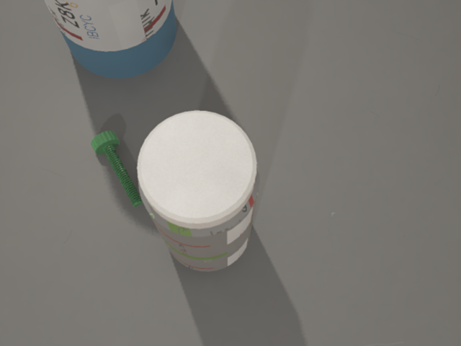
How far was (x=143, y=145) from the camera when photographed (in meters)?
0.26

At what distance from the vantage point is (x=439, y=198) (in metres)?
0.40

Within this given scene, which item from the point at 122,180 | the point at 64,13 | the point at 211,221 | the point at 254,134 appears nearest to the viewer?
the point at 211,221

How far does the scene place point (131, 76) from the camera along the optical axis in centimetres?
42.5

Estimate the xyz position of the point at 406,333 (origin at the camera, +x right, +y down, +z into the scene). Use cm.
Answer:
(11.8, 10.7, 36.6)

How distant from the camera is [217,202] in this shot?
249 millimetres

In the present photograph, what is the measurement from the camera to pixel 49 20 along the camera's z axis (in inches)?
17.41

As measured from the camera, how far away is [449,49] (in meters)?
0.43

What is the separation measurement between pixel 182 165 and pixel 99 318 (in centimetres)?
16.7

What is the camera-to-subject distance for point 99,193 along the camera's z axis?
1.301 ft

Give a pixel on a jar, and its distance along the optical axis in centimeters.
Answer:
[200, 187], 25.1 centimeters

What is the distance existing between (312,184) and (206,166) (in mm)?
162

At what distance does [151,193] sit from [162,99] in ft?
0.60

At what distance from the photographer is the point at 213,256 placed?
0.32 m

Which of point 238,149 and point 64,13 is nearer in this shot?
point 238,149

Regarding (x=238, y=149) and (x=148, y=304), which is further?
(x=148, y=304)

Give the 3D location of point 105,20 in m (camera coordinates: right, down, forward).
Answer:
(-0.081, -0.098, 0.353)
